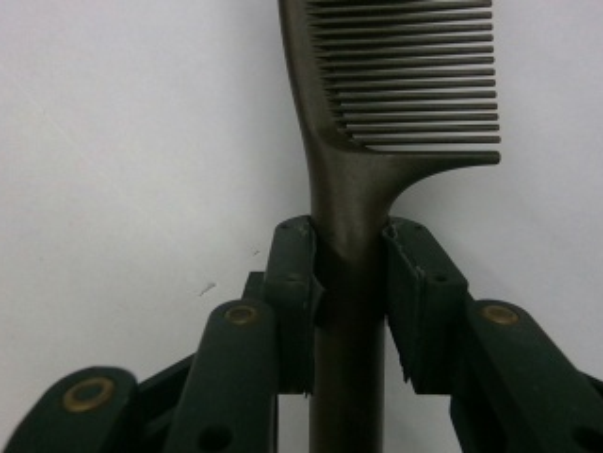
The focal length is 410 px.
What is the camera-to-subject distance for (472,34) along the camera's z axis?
79 millimetres

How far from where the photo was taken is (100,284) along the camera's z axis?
0.429ft

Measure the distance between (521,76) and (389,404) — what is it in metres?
0.113

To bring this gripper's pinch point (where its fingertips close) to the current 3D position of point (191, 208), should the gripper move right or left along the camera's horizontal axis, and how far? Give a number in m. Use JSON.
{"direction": "left", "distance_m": 0.047}

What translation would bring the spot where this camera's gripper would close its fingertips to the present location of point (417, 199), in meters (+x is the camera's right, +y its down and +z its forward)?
(0.025, -0.015, 0.018)

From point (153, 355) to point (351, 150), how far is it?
0.308ft

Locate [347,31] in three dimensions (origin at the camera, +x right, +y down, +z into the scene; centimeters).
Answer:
(0.9, -3.8, 7.9)

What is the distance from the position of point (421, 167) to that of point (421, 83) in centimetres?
1.7

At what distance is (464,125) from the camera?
8.0 cm

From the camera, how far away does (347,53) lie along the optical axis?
0.263ft

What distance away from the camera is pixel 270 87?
0.132 metres

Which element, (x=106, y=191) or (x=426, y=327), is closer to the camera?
(x=426, y=327)

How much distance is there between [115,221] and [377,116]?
92 mm

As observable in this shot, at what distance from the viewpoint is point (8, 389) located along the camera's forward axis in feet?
0.428

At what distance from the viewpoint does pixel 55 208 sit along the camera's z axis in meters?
0.132

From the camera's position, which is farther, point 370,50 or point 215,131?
point 215,131

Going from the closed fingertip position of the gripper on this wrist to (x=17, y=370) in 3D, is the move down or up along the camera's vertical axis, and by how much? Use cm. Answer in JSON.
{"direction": "down", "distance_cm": 3.9}

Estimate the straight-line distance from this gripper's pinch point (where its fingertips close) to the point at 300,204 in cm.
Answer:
2.6

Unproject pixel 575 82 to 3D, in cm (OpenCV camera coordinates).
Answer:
(9.0, -4.7, 13.0)

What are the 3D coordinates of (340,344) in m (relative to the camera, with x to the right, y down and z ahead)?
(0.008, 0.024, 0.082)

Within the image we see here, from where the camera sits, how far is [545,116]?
130mm

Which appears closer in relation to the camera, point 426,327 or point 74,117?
point 426,327

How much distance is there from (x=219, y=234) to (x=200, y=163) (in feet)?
0.077

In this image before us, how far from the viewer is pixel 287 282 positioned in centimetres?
6.7
